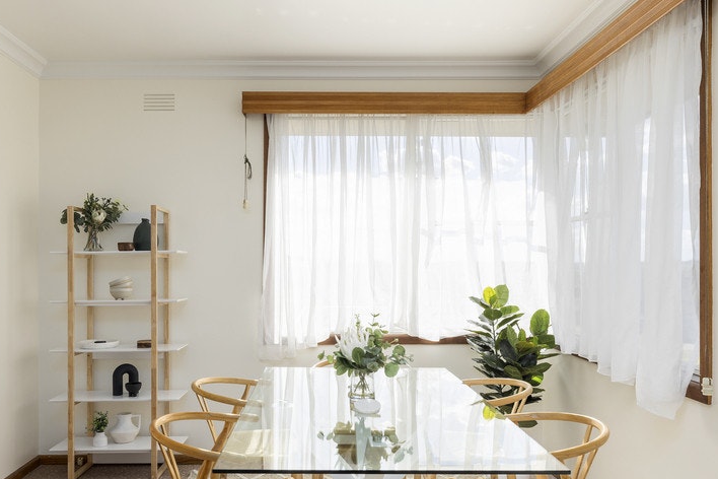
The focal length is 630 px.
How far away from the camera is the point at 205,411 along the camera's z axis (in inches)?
117

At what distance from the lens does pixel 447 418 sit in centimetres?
250

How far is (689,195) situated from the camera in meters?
2.80

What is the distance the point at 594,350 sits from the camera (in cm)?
362

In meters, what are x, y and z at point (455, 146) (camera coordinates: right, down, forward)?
(0.69, -0.67, 4.61)

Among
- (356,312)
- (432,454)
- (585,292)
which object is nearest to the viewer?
(432,454)

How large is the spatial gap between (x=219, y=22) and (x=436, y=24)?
1.32 meters

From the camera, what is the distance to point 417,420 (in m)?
2.46

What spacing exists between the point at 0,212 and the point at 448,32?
3.10 metres

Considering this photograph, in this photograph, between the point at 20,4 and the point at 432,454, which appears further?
the point at 20,4

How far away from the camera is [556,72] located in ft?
13.2

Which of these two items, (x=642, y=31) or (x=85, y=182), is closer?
(x=642, y=31)

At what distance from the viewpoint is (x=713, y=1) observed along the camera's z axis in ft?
8.89

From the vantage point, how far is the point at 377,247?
453 cm

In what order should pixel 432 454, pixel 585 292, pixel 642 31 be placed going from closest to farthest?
pixel 432 454, pixel 642 31, pixel 585 292

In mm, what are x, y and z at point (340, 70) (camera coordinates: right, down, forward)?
(-145, -1221, 4583)

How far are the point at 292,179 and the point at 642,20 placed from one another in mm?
2414

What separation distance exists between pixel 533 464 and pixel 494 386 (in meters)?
1.68

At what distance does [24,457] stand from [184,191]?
2.17 metres

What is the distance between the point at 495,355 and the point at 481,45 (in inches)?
80.8

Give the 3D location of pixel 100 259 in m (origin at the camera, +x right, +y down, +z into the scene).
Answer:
(-1.89, 0.15, 4.46)

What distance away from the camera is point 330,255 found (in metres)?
4.50

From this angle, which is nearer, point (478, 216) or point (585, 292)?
point (585, 292)
